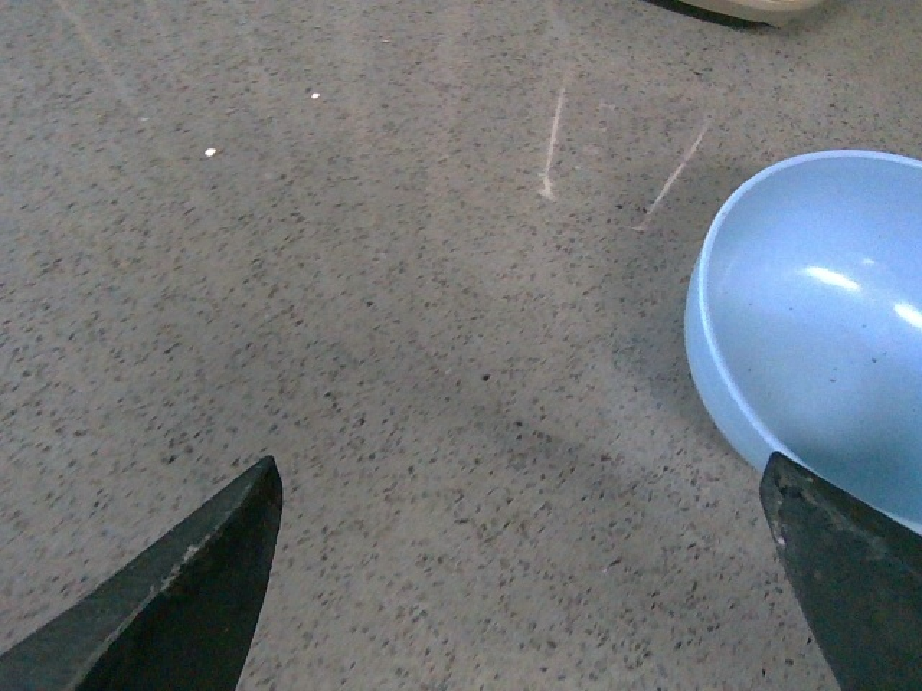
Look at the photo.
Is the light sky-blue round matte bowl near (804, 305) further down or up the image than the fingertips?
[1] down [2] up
[2] up
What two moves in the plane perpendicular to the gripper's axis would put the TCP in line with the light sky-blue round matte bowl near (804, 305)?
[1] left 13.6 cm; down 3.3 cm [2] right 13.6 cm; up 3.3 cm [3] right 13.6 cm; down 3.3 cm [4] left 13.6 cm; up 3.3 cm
[3] right 13.6 cm; down 3.3 cm
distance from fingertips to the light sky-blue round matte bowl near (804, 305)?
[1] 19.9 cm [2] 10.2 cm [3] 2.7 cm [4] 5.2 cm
[1] 19.9 cm
